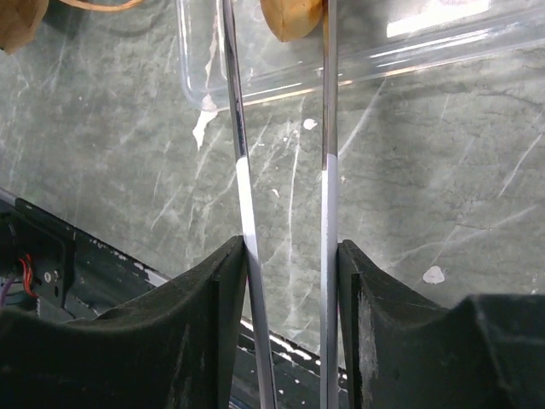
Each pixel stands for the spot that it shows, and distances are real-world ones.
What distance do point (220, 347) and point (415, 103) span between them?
14.5cm

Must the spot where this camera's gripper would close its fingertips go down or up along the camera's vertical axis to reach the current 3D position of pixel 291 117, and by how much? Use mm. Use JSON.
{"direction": "up", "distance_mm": 70}

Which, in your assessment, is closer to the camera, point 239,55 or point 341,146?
point 341,146

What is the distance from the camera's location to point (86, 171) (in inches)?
13.60

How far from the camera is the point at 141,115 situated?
296 millimetres

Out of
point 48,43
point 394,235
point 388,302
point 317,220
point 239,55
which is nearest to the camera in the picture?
point 388,302

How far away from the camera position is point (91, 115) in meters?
0.334

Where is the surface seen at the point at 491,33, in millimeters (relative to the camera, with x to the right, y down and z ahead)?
(98, -77, 156)

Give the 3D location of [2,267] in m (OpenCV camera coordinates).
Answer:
(-0.264, 0.062, 0.386)

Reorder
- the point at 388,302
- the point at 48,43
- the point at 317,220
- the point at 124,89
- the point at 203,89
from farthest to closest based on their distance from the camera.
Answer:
the point at 48,43, the point at 124,89, the point at 203,89, the point at 317,220, the point at 388,302

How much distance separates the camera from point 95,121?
13.02 inches

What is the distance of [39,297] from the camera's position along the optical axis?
0.404 meters

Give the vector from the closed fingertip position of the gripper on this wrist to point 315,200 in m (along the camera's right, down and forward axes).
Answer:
(0.017, -0.020, 0.065)

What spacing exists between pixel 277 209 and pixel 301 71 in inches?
3.27

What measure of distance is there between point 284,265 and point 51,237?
257 millimetres

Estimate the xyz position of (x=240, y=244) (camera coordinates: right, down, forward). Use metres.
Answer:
(-0.011, 0.015, 0.138)

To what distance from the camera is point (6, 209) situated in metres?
0.422

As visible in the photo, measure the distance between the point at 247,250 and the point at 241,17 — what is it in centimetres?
16.4

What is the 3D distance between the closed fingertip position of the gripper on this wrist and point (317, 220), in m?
0.069

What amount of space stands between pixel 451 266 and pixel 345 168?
0.246 ft

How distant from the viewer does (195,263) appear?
0.277 m

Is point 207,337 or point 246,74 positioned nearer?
point 207,337

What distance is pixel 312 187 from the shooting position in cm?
21.5

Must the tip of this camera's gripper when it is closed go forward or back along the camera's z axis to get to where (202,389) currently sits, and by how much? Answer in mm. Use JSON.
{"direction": "back", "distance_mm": 65}

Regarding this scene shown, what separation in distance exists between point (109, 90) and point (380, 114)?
0.234 meters

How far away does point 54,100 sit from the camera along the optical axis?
1.202 feet

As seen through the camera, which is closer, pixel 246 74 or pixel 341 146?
pixel 341 146
